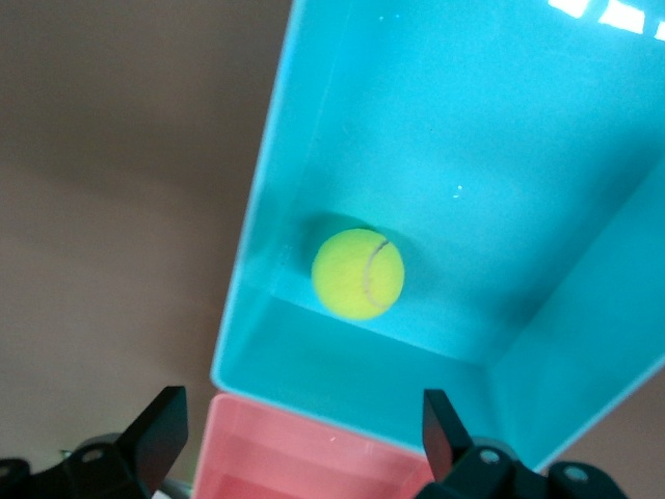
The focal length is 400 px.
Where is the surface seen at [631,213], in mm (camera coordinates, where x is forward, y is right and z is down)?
(269, 200, -25)

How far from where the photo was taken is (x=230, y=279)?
362 mm

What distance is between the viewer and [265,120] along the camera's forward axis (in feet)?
0.92

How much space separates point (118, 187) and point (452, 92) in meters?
0.27

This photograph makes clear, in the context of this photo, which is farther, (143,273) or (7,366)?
(7,366)

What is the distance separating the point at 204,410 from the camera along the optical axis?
0.48 m

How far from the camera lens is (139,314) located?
0.40 meters

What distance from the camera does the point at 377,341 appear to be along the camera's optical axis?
0.36 meters

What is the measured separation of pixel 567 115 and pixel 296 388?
264 millimetres

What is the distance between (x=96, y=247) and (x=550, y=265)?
1.274ft

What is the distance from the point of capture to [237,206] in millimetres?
321

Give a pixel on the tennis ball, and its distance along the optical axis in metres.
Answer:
(358, 274), 0.272 metres

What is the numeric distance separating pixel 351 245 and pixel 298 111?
0.325 ft

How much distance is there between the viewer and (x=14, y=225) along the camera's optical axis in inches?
14.27

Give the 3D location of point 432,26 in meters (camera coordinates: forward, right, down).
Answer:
(0.239, 0.058, -0.134)

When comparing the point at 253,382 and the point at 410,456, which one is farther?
the point at 410,456

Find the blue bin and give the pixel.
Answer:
[256, 270]

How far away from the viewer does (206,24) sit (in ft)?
0.83

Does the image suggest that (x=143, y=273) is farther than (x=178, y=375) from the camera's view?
No
